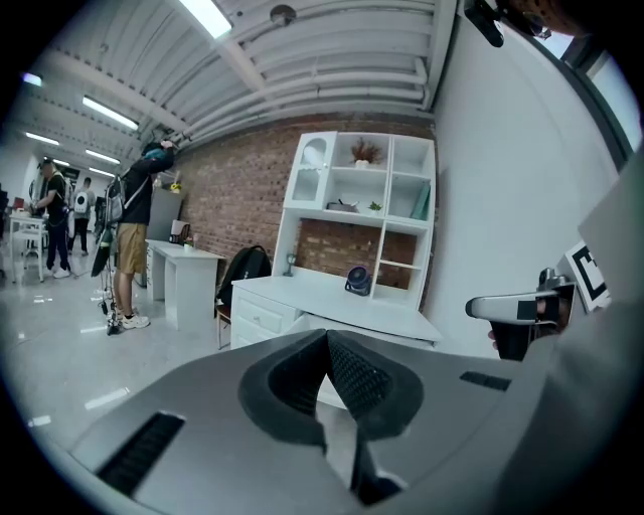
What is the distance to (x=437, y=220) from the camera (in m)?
1.077

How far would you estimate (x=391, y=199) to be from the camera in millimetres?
1080

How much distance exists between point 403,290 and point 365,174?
2.844 feet

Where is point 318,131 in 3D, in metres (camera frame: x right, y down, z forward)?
(-0.062, -1.325, 1.353)

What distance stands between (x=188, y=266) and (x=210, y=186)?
4.066ft

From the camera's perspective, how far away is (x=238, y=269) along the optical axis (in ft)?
3.612

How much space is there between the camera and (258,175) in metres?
1.506

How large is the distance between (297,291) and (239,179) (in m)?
1.589

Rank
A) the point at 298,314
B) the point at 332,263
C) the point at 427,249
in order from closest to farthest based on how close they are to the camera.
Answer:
the point at 298,314, the point at 427,249, the point at 332,263

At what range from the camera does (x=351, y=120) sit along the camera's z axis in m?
1.272

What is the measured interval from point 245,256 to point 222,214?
0.938 m

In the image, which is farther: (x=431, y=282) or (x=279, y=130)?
(x=279, y=130)

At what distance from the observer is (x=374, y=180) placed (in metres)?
1.013

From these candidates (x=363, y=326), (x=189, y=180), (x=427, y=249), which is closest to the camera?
(x=363, y=326)

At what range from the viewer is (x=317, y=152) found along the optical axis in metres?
1.004

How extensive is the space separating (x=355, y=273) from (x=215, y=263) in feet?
4.777

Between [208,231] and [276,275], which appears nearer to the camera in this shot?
[276,275]

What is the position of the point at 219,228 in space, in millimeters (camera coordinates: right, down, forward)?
(-1268, -326, 1626)

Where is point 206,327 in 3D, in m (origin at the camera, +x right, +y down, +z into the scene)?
(-1.249, 0.766, 1.293)

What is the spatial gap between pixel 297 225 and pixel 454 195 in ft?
4.066

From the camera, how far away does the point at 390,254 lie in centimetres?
113.0

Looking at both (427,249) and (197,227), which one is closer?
(427,249)

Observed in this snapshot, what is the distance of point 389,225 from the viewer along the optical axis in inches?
37.03
